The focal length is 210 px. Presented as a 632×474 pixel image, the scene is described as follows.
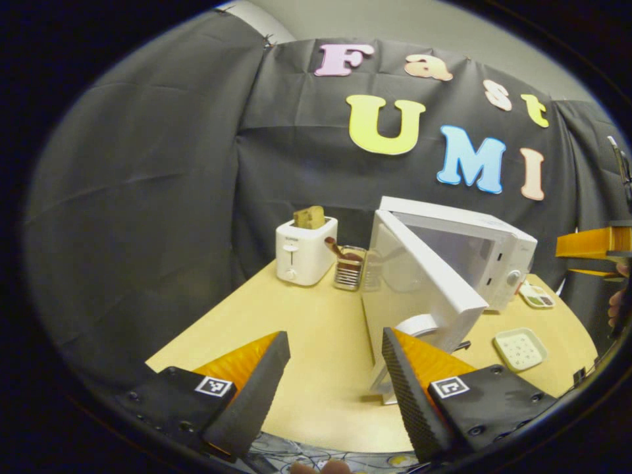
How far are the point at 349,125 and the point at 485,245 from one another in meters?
0.757

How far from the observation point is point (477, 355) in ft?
0.929

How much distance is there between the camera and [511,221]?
72.4 cm

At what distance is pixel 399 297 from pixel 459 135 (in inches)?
37.95

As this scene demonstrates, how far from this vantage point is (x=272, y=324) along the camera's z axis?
41.2 centimetres

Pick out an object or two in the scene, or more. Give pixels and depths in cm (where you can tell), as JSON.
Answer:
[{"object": "open door", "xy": [422, 276], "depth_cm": 19.7}, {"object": "wire utensil holder", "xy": [349, 268]}, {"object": "white toaster", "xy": [305, 250], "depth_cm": 53.9}, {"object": "white square tray", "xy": [521, 349]}]

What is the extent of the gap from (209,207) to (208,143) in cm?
29.9

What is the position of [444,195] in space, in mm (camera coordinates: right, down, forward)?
(577, -221, 806)

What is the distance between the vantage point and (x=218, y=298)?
0.878 metres

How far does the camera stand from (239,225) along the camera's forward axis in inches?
37.71

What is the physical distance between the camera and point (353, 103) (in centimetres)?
75.8

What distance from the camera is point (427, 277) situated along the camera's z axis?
0.186m

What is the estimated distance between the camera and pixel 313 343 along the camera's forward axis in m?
0.368

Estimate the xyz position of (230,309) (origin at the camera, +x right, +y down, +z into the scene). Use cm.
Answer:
(-20.6, 19.1, 44.3)

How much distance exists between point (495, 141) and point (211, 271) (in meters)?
1.535

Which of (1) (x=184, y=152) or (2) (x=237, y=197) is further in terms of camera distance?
(2) (x=237, y=197)

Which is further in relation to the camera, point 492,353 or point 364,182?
point 364,182

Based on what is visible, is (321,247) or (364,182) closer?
(321,247)
